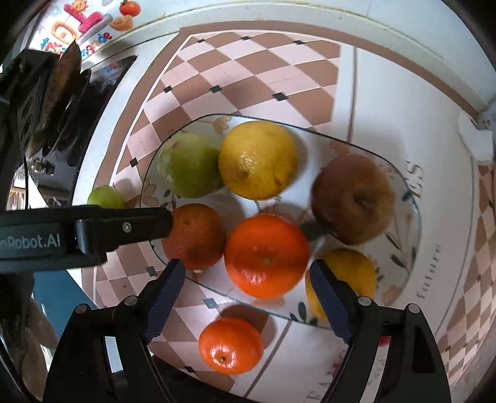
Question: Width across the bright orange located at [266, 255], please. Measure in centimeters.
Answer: ~6 centimeters

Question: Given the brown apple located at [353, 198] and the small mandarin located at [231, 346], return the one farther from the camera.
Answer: The small mandarin

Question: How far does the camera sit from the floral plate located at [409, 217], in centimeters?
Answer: ~13 centimeters

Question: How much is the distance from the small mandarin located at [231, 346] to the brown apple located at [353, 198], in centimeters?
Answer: ~15 centimeters

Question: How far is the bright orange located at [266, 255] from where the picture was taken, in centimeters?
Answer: ~12 centimeters

